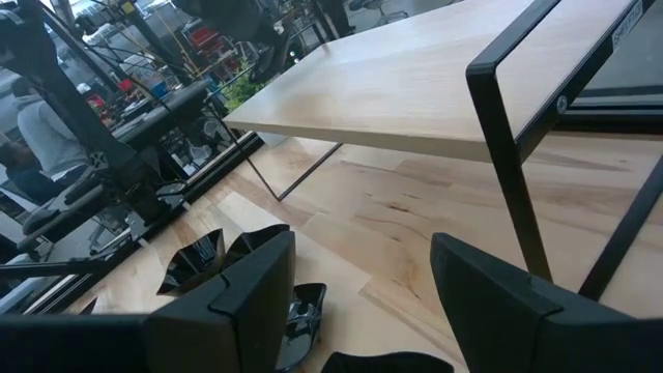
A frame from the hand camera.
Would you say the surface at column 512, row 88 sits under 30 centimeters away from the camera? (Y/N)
Y
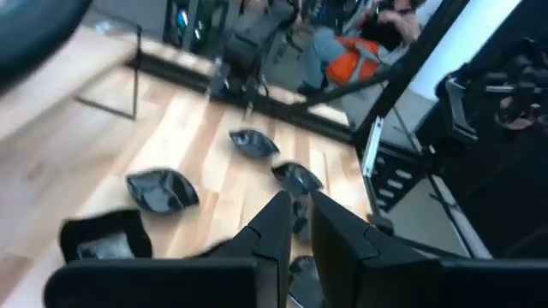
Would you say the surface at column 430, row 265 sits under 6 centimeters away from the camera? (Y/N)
Y
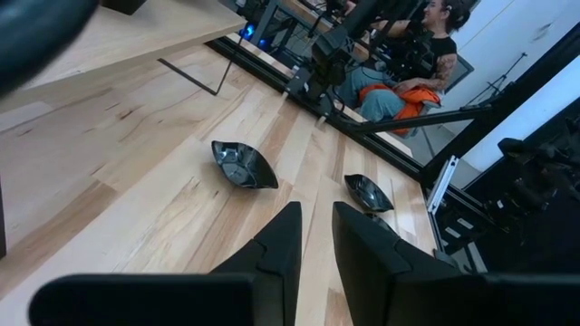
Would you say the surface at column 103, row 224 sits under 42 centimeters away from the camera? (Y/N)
Y
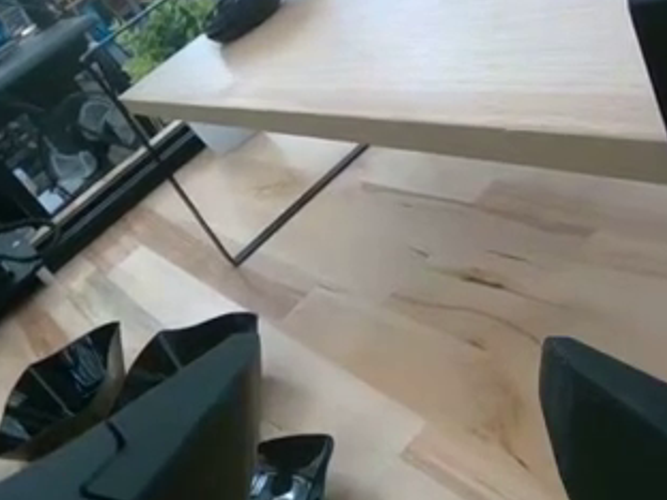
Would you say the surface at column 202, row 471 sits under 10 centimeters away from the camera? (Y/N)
Y
